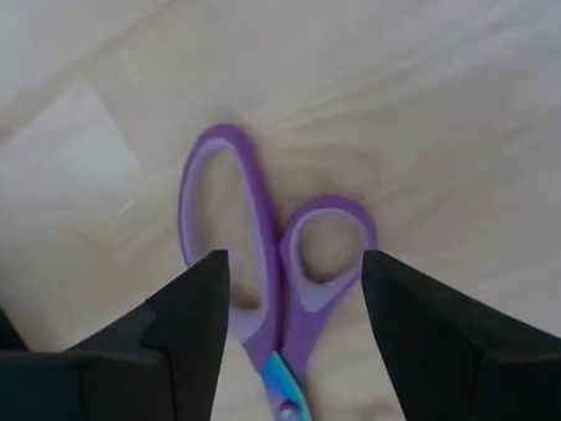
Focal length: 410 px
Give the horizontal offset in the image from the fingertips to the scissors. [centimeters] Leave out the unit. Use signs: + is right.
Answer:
-0.4
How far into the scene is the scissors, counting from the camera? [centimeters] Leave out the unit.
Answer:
16.1
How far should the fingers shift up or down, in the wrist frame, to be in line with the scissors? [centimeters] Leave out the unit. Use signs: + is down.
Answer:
4.8
